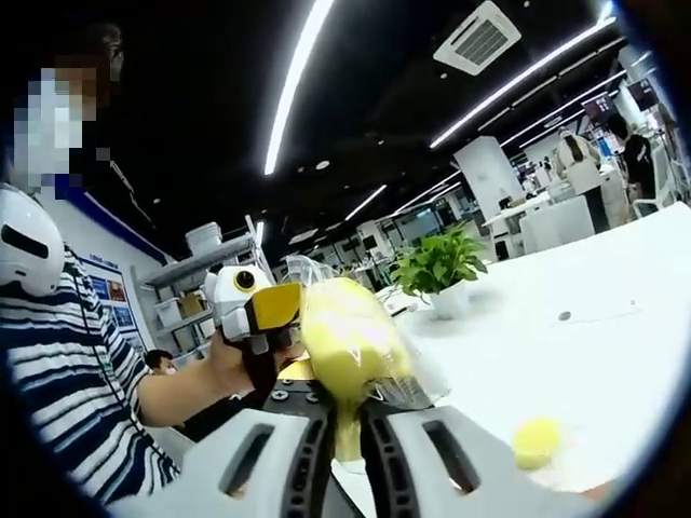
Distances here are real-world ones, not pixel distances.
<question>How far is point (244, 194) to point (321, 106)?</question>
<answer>190 centimetres</answer>
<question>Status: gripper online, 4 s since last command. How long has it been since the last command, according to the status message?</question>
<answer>4 s</answer>
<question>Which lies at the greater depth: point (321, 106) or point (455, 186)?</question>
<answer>Farther: point (455, 186)</answer>
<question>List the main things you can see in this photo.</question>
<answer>A gripper, a yellow item in clear plastic, a leafy plant in a pot, a white table, a person in a striped top, shelves, ceiling lights and people in the background.</answer>
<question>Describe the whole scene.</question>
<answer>This is a wide-angle view of an indoor workspace with a dark ceiling and long strip lights. Someone in a striped top is at the left, beside a white and black device with a yellow part, and a gripper is at the bottom near a yellow item in clear plastic. A white table stretches off to the right, with desks and other people further back.</answer>
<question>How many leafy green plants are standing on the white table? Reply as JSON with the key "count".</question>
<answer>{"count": 1}</answer>
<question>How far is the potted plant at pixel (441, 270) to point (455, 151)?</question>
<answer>Just about 524 centimetres.</answer>
